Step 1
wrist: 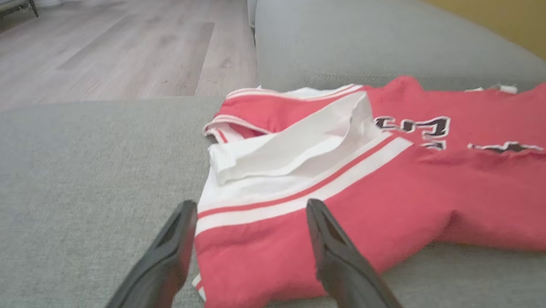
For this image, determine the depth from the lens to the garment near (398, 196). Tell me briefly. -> The depth is 15.8 cm.
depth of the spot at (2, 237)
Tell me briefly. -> 14.6 cm, roughly.
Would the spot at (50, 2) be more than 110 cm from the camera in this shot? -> yes
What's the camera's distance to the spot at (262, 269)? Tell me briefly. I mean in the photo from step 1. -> 12.5 cm or so.
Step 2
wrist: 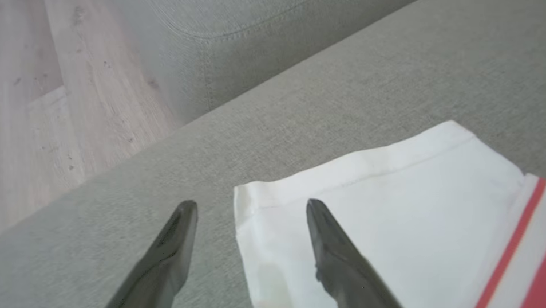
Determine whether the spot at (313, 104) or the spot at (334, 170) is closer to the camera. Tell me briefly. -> the spot at (334, 170)
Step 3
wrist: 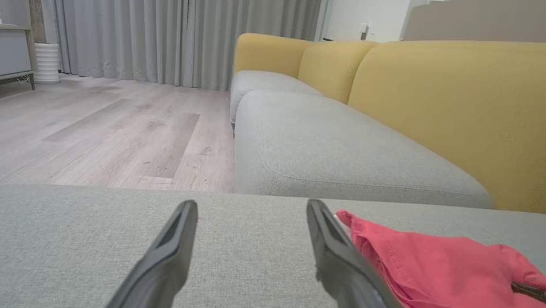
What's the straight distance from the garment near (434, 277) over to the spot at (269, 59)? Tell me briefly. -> Approximately 268.3 cm.
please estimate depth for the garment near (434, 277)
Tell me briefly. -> Close to 20.4 cm.
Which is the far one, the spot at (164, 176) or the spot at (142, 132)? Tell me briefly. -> The spot at (142, 132) is further away.
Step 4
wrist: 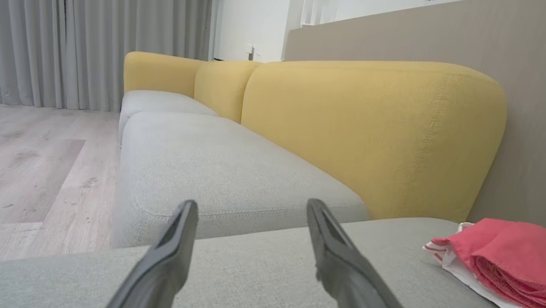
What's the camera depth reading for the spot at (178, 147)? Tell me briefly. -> Maybe 74.8 cm.
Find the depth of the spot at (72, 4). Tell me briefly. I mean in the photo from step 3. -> Maybe 302.6 cm.
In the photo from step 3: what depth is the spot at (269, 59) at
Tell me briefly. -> Looks like 270.4 cm.
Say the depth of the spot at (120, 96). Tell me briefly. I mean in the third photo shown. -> Around 252.6 cm.
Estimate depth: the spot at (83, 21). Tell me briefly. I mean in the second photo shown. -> Maybe 100.7 cm.
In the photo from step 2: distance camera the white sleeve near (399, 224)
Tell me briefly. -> I'd estimate 13.3 cm.
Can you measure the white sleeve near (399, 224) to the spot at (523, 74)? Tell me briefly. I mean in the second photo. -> I get 13.8 cm.
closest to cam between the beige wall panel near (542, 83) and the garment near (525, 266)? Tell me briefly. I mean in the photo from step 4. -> the garment
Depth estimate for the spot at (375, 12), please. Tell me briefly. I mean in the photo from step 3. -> The spot at (375, 12) sits about 210.3 cm away.
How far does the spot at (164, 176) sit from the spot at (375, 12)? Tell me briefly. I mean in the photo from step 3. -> It comes to 184.5 cm.
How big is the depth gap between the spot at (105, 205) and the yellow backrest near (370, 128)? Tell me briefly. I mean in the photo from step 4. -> Close to 30.4 cm.
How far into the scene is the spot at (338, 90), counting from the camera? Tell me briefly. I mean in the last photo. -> The spot at (338, 90) sits about 90.3 cm away.
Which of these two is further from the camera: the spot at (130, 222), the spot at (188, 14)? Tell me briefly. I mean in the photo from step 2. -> The spot at (188, 14) is deeper.
